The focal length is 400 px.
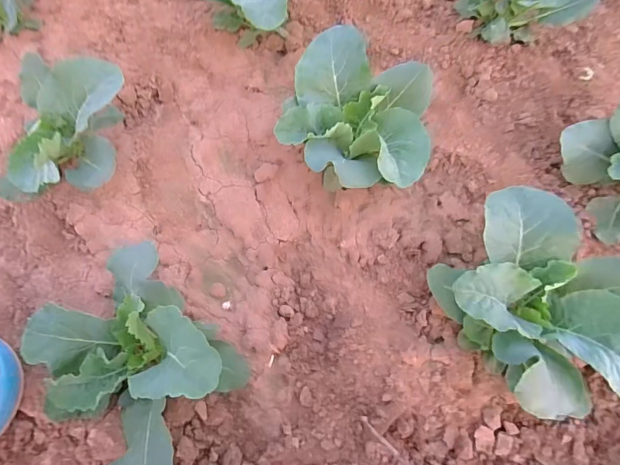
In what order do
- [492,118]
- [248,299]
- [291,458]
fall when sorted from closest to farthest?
[291,458], [248,299], [492,118]

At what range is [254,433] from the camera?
634 millimetres

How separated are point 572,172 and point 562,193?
5.2 centimetres

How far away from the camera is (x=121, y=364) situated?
0.537 meters

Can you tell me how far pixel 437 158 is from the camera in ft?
2.793

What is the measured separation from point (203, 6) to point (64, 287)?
74.5cm

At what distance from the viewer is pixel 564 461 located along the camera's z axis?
701mm

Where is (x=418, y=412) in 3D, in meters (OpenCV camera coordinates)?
(0.162, 0.284, 0.684)

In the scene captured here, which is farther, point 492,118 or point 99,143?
point 492,118

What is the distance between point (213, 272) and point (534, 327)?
51.2 cm

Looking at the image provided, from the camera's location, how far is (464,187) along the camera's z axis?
0.845 metres

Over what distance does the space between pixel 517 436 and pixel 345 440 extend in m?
0.273

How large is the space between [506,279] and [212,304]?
46.0 centimetres

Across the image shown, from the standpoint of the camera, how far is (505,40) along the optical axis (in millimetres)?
965

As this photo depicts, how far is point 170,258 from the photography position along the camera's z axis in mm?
689

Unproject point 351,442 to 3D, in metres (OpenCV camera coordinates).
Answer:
(0.054, 0.320, 0.647)

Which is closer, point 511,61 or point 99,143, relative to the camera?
point 99,143

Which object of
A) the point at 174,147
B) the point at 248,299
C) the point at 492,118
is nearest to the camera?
the point at 248,299

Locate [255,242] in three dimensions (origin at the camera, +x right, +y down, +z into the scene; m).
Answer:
(-0.109, 0.018, 0.746)

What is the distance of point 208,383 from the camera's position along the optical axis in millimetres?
459

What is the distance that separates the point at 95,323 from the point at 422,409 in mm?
523

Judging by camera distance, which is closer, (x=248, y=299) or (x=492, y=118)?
(x=248, y=299)

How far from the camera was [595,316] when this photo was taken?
656 millimetres
